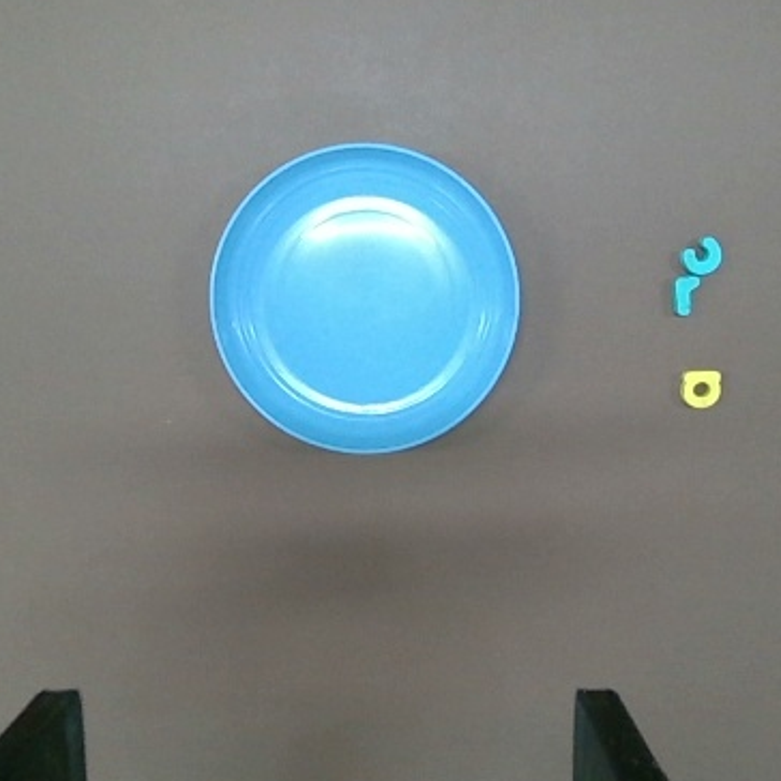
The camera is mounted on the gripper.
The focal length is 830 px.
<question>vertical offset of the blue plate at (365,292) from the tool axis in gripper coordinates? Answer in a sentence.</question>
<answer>For the arm to point straight at the blue plate at (365,292), its up/down shift in the gripper's frame is 94 millimeters up.</answer>
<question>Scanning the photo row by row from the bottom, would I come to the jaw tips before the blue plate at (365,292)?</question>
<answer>Yep.</answer>
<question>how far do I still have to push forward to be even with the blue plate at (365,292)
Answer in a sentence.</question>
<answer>In the pointing direction, the distance still to close between the jaws and the blue plate at (365,292) is 392 millimeters.</answer>
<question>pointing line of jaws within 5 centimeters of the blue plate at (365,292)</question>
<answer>Nope</answer>
